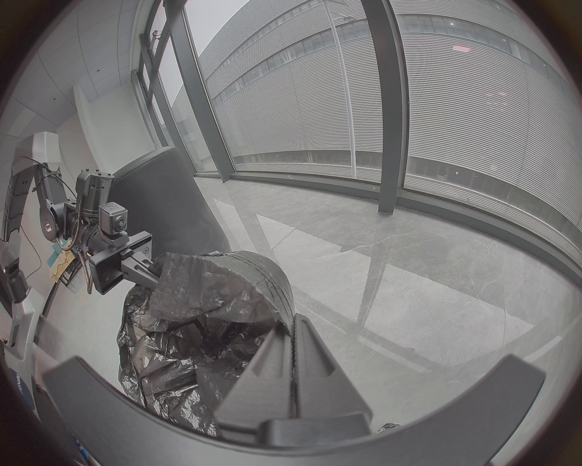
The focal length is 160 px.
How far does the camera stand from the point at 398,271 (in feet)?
1.261

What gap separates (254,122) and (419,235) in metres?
1.134

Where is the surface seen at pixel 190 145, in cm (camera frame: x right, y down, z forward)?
(-144.4, -127.0, 184.4)

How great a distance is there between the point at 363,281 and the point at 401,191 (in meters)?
0.474

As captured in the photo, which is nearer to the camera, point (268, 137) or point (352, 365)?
point (352, 365)

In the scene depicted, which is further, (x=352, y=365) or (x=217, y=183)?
(x=217, y=183)

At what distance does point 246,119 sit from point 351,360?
53.14 inches

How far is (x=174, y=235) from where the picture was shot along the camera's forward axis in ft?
1.134

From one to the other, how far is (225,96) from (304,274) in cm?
135.2

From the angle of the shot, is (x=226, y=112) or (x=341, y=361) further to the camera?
(x=226, y=112)

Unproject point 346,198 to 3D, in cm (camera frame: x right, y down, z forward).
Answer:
(27.5, -16.9, 73.4)

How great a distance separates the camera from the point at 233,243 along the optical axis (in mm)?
672

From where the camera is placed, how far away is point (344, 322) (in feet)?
1.078

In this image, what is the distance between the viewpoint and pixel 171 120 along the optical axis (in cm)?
166.7

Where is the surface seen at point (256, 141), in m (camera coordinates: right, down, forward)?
(-0.248, -0.668, 1.035)

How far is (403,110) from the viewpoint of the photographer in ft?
1.141

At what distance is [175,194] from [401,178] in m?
0.793

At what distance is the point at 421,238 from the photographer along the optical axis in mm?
440

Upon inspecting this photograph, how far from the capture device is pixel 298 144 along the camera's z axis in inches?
33.09

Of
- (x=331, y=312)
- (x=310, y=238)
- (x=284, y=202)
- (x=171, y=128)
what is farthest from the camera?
(x=171, y=128)

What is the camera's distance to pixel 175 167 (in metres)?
0.332

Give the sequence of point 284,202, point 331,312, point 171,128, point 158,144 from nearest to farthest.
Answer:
point 331,312 < point 284,202 < point 171,128 < point 158,144

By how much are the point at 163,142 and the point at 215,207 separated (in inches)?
114.46
